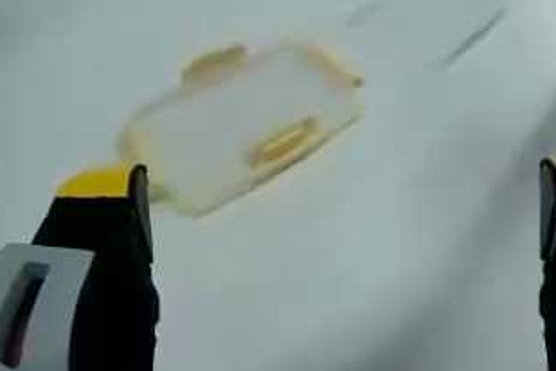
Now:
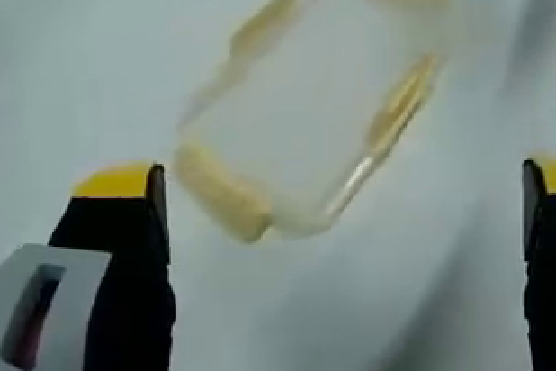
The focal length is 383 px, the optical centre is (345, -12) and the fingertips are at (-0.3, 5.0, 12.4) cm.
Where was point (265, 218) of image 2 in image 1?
[165, 194]
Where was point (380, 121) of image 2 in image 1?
[257, 154]
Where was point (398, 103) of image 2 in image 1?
[276, 146]
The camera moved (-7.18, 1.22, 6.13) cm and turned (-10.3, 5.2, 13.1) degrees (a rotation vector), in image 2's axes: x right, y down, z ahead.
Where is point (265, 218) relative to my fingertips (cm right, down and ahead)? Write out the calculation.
Match in image 1: (165, 194)
Lens distortion: too large to triangulate
Depth ≈ 16.6 cm
Right of the camera ≈ -4.1 cm
Down from the camera ≈ 11.7 cm
Offset = (right, down, depth) - fingertips = (-4.1, 11.7, 16.6) - (-0.3, 5.0, 12.4) = (-3.8, 6.7, 4.2) cm
Would closing now pinch that exact spot? no
